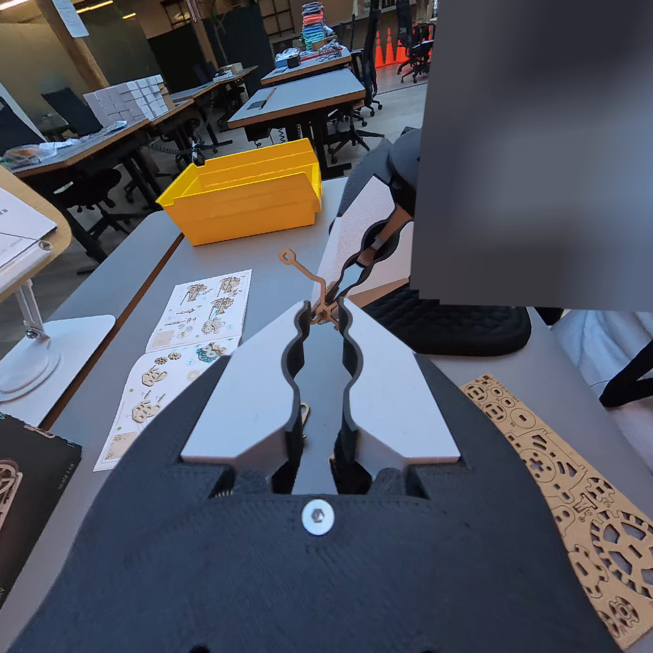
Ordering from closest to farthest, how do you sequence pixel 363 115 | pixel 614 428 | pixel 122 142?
pixel 614 428 < pixel 122 142 < pixel 363 115

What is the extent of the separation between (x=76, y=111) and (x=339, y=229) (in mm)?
4395

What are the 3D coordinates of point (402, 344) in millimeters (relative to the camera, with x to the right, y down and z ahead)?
(28, 7, 100)

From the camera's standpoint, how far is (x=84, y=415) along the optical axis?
330 millimetres

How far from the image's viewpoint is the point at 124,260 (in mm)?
595

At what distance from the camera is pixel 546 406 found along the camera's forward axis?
24.4cm

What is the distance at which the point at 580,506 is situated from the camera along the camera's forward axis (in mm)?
193

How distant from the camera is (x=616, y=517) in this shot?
187 mm

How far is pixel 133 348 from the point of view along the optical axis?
0.395m

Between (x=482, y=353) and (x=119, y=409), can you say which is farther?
(x=119, y=409)

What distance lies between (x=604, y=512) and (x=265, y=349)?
26.3cm

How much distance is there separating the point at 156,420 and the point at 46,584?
30.0 centimetres

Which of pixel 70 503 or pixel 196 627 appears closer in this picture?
pixel 196 627

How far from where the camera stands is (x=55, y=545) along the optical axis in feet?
0.790

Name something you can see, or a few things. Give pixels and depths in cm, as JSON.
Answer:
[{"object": "grey table", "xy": [247, 257], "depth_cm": 50.8}]

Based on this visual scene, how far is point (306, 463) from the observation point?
248 mm

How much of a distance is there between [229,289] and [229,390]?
0.399 m

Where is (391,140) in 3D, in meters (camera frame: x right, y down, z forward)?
(0.748, -2.127, 3.129)
